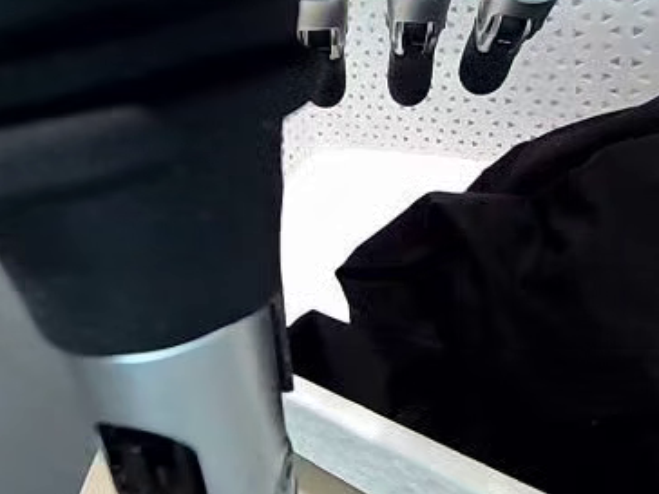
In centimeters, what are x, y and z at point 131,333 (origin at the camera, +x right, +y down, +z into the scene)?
(-2.2, 0.9, 6.1)

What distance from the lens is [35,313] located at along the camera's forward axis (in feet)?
0.212

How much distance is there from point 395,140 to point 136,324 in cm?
36.1

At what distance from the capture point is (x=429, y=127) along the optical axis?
0.374m

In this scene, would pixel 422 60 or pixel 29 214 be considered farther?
pixel 422 60

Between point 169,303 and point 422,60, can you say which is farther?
point 422,60

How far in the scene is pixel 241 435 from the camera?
2.67 inches

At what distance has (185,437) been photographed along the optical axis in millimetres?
66

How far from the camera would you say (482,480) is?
0.137m

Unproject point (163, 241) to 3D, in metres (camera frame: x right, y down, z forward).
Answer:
(-0.017, -0.001, 0.057)

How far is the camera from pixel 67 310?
60mm

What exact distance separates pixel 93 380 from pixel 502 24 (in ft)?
0.436

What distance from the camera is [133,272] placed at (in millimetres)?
57

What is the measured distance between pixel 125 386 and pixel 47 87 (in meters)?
0.034

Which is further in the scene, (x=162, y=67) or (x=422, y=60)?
(x=422, y=60)

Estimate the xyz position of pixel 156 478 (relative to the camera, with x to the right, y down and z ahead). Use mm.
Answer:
(-21, 28, 69)

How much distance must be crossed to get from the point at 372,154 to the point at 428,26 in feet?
0.863

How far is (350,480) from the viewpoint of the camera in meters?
0.221

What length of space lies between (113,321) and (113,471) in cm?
2.5

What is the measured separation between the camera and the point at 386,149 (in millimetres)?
415

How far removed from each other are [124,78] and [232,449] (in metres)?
0.044
